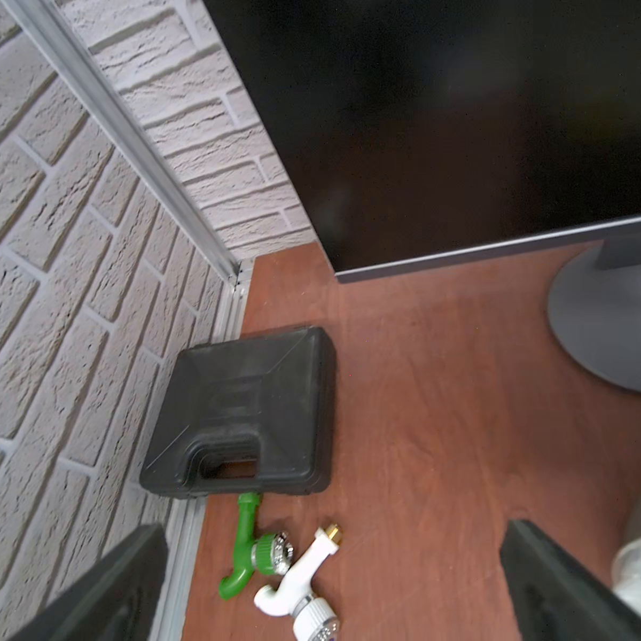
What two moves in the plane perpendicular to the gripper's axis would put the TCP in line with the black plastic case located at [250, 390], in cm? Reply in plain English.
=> The in-plane displacement from the gripper axis to the black plastic case located at [250, 390] amounts to 10.7 cm to the left and 17.9 cm down.
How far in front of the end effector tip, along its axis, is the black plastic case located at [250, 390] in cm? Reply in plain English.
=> The axial distance from the jaws to the black plastic case located at [250, 390] is 29.8 cm.
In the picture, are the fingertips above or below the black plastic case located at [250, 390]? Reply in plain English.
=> The fingertips appear below the black plastic case located at [250, 390] in the picture.
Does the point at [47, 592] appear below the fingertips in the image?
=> Yes.
